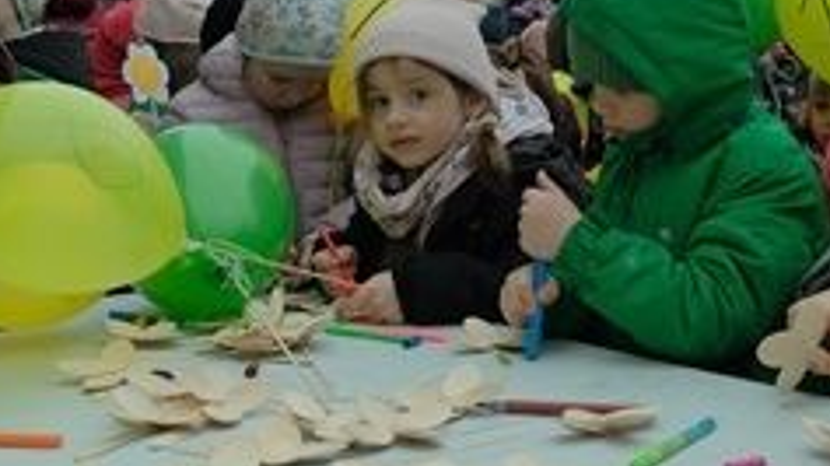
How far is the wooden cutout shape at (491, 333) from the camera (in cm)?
215.2
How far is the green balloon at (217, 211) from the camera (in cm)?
250.6
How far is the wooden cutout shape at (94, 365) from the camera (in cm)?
205.5
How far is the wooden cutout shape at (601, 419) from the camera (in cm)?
159.6
